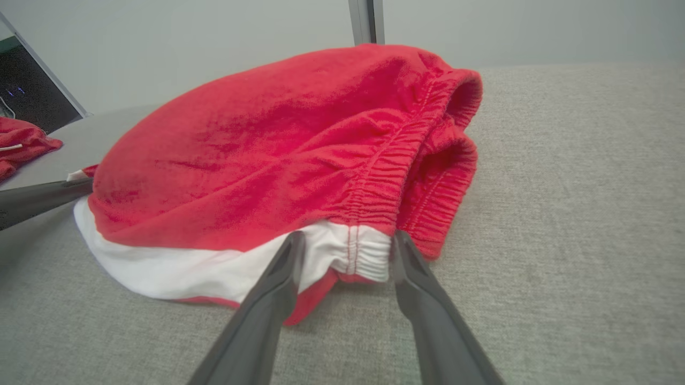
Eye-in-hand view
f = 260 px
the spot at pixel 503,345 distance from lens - 10.1 cm.
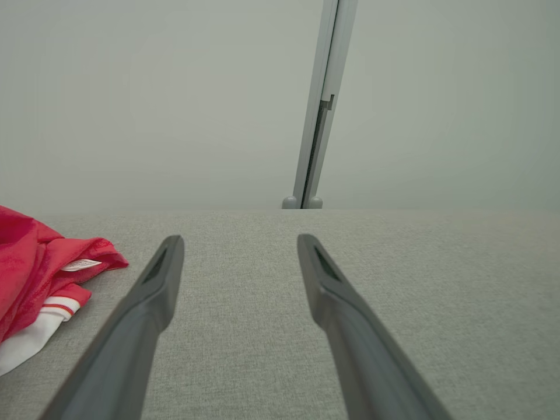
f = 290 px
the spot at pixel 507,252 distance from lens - 40.7 cm.
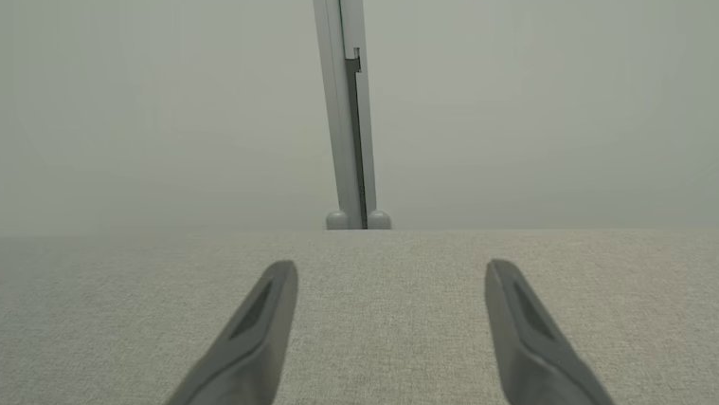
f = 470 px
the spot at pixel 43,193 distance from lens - 87.9 cm.
